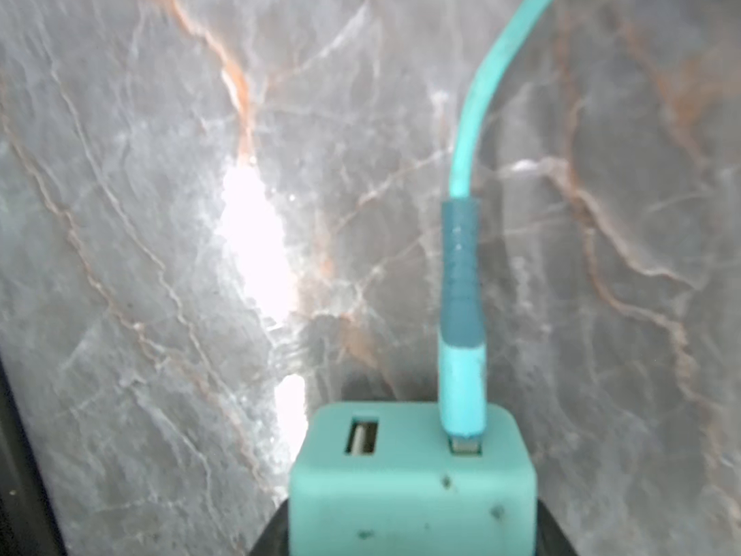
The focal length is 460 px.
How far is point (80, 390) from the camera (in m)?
0.101
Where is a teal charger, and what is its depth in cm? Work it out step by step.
Position in the image: (411, 516)
Opposite edges: (289, 531), (536, 531)
Apparent size = 536 − 289 = 247 px
Physical size ≈ 3.9 cm
Distance from the camera = focal length × physical size / apparent size = 460 × 3.9 / 247 = 7.3 cm
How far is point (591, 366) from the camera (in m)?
0.099
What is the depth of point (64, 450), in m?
0.104
